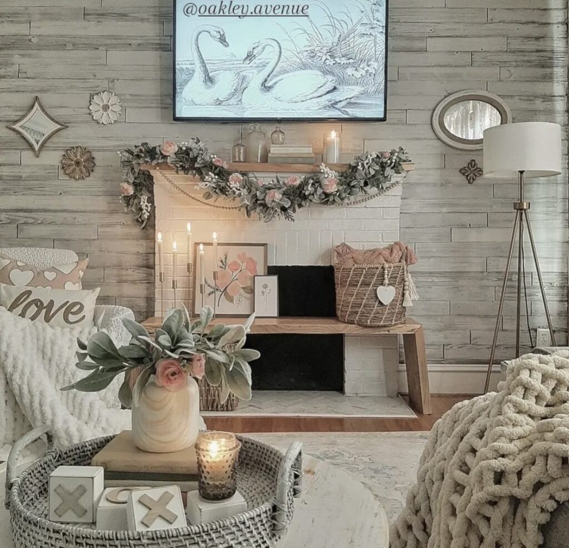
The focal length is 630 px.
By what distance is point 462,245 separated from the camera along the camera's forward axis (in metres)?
3.97

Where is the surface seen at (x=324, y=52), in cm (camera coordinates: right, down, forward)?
(25, -135, 385)

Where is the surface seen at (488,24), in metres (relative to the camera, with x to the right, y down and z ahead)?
(1.27, -1.56, 3.93)

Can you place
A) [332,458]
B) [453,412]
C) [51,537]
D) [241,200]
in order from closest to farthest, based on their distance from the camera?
[51,537]
[453,412]
[332,458]
[241,200]

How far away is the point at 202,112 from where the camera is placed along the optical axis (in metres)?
3.87

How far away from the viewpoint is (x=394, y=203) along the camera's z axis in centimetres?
384

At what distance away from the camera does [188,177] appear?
3801 millimetres

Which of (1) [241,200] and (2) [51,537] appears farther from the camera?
(1) [241,200]

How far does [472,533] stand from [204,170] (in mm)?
2795

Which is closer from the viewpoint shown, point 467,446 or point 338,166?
point 467,446

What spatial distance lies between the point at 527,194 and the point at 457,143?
544 mm

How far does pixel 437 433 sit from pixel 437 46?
9.93 feet

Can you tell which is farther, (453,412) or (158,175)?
(158,175)

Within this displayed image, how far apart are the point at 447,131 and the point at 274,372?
6.07ft

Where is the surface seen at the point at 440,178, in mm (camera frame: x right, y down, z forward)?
(977, -595, 3953)

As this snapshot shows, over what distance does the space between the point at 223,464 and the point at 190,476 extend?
0.41 feet

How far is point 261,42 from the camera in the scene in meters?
3.84

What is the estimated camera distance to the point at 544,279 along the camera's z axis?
13.1ft

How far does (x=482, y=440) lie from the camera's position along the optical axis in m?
1.29

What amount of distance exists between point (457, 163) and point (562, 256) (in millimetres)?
888

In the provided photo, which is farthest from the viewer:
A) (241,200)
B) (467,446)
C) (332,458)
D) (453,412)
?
(241,200)

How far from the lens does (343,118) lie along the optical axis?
3869mm

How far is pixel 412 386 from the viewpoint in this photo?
12.2ft
